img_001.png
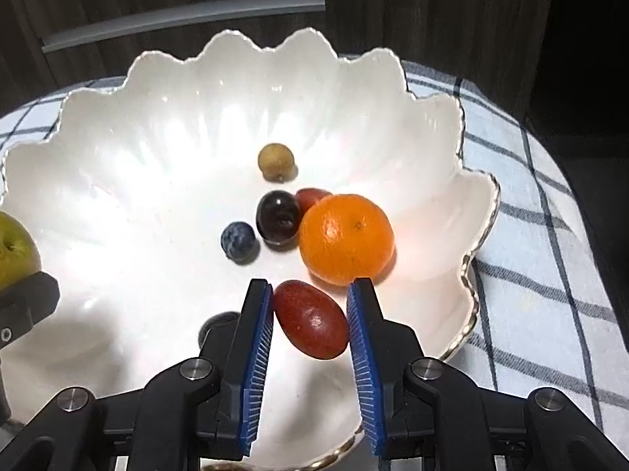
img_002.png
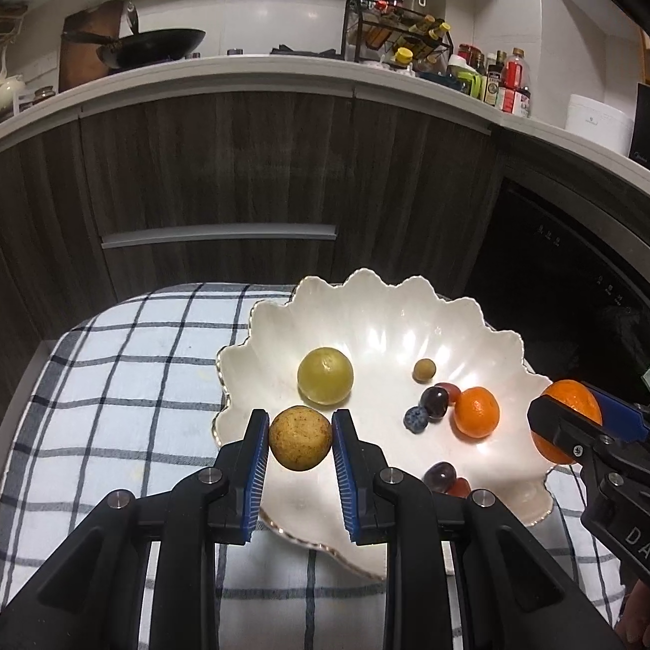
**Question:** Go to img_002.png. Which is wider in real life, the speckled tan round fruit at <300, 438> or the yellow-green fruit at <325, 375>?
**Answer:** the yellow-green fruit

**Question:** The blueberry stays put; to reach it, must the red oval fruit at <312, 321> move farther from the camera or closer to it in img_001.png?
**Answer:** farther

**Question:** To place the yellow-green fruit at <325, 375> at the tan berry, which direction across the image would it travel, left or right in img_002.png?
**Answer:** right

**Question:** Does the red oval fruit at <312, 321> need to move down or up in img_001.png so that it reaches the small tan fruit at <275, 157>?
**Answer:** up

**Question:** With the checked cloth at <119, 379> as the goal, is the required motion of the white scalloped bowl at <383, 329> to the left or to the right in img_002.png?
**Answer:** left

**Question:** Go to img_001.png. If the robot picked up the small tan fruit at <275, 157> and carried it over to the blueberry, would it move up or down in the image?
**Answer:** down

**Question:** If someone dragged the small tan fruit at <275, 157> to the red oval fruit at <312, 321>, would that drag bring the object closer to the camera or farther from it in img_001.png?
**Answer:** closer

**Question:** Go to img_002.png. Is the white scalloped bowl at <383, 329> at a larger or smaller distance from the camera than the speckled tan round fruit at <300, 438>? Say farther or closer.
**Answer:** farther

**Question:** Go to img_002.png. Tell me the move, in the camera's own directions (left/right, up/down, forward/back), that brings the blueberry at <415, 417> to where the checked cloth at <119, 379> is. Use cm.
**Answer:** left 27.6 cm, up 2.7 cm and forward 2.3 cm

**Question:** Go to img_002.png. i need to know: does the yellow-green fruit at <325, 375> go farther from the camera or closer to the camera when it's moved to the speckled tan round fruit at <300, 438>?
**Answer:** closer

